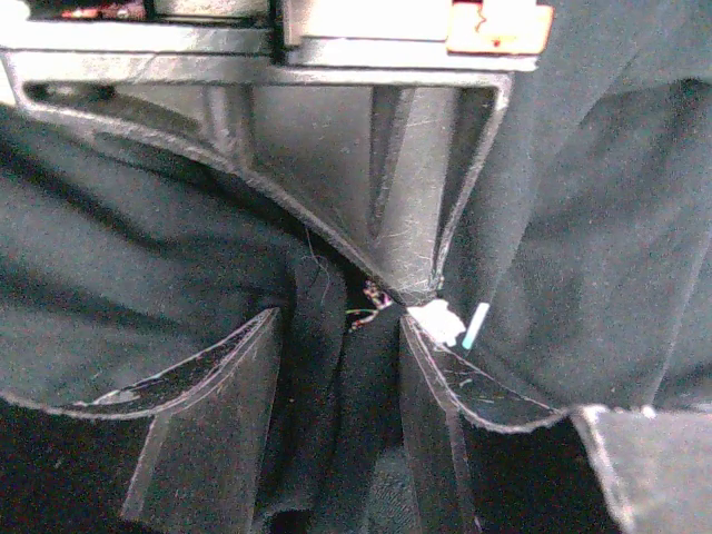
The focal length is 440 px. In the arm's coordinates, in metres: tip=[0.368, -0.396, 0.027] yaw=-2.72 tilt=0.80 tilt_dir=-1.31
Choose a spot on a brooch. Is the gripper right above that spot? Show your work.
Brooch: pixel (442, 322)
Where the gripper would land: (337, 321)
Gap right in the image ~ 0.037 m
Gap up in the image ~ -0.001 m
Image right, in the arm's axes = (cos(yaw), sin(yaw)) = (cos(-2.72), sin(-2.72)) = (-0.912, -0.409)
Image up, in the arm's axes = (-sin(yaw), cos(yaw)) = (0.409, -0.912)
Move = gap right * image right + gap up * image up = 0.037 * (-0.912, -0.409) + (-0.001) * (0.409, -0.912) = (-0.034, -0.014) m
New position = tip + move = (0.368, -0.396) + (-0.034, -0.014) = (0.334, -0.410) m
Length of the move = sqrt((-0.034)**2 + (-0.014)**2) = 0.037 m
Lined up (within 0.02 m)? 0.037 >= 0.02, so no
